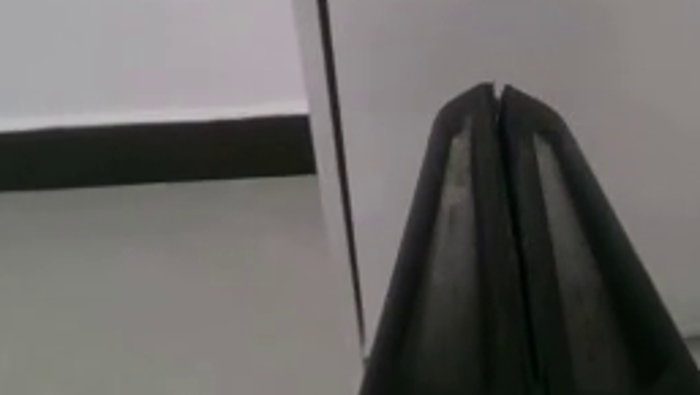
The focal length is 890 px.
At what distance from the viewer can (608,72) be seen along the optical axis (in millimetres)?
307

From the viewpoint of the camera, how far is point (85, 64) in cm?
60.6

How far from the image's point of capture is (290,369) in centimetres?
59.7

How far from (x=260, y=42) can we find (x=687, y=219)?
319mm

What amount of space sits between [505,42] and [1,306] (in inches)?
18.49

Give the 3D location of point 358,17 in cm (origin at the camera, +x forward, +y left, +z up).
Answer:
(28.6, -0.3, 5.8)

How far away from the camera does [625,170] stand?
1.141ft

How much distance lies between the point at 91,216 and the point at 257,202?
12.3 centimetres

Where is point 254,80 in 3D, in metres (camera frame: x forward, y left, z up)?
(0.617, 0.065, 0.081)

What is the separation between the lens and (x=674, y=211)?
0.37 m

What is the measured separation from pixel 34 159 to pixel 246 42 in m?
0.19

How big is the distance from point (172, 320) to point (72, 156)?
14.3 centimetres

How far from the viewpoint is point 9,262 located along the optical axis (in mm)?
658

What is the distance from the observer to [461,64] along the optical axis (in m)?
0.30

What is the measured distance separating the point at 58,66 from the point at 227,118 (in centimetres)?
11.7

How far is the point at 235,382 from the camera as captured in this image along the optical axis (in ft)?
1.96

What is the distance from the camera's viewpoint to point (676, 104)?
320 mm

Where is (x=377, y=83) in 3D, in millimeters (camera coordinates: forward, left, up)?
(308, -10, 40)
